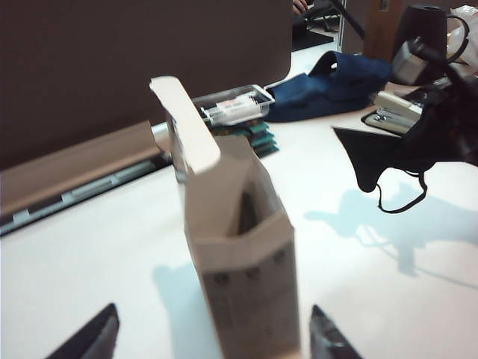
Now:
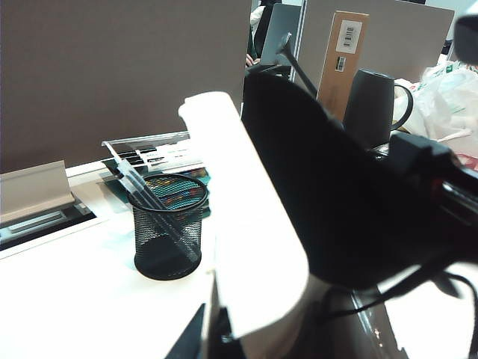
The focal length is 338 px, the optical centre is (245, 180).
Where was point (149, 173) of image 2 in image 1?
[212, 125]
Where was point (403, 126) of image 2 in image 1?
[461, 58]
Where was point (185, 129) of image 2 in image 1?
[237, 86]
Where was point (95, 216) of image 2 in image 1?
[175, 162]
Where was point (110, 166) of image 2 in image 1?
hidden
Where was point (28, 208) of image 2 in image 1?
[128, 158]
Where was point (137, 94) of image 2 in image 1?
[197, 60]
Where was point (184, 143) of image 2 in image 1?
[239, 98]
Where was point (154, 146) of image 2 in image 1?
[215, 102]
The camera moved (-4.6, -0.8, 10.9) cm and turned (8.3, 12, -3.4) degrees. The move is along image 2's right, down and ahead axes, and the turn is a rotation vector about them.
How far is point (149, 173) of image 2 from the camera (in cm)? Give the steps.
In image 1: (212, 125)
Lens distortion: small
Corrected for the turn = (212, 125) rotated by (-8.3, -12, 3.4) degrees = (141, 169)
Shift in x = 141 - 149 = -8 px, too small to triangulate
Depth ≈ 50.4 cm
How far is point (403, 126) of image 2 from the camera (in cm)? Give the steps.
In image 1: (461, 58)
Lens distortion: small
Corrected for the turn = (461, 58) rotated by (-8.3, -12, 3.4) degrees = (371, 129)
Shift in x = 371 - 403 = -32 px
Pixels from centre = 371 - 245 = 126 px
Depth = (focal length * move right - pixels from centre * move ahead) / shift = (338 * (-4.6) - 126 * 10.9) / (-32) = (-1554.8 - 1373.4) / (-32) = -2928.2 / (-32) = 91.5 cm
